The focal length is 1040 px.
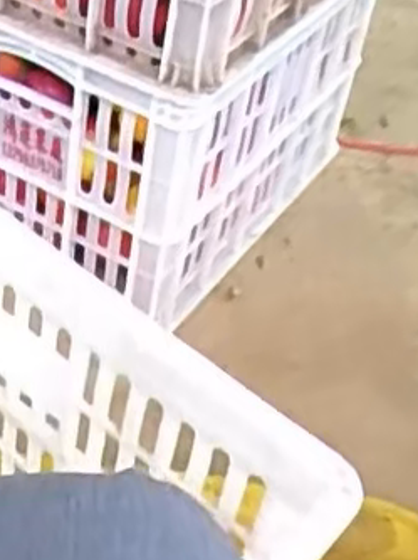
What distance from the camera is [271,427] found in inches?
23.67

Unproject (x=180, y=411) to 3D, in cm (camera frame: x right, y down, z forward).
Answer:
(-1.8, 7.9, 64.0)

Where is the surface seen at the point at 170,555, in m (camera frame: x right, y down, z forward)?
(-0.013, 0.087, 0.338)

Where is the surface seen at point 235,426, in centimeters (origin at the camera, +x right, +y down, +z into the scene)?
(1.5, 8.4, 62.0)

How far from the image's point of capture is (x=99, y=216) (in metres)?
1.02

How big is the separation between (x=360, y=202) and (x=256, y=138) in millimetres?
269

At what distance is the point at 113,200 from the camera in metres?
1.00

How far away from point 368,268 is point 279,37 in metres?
0.34

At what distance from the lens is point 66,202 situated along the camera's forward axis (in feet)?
3.37

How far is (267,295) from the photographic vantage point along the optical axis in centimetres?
117.4

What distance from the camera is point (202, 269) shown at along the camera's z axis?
3.708 ft

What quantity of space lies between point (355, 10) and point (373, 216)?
0.832 ft

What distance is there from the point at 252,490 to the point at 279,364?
0.49 m

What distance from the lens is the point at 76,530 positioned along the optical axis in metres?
0.33

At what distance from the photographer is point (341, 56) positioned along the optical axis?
1246 millimetres

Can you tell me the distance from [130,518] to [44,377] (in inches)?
15.51

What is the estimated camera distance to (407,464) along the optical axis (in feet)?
3.38
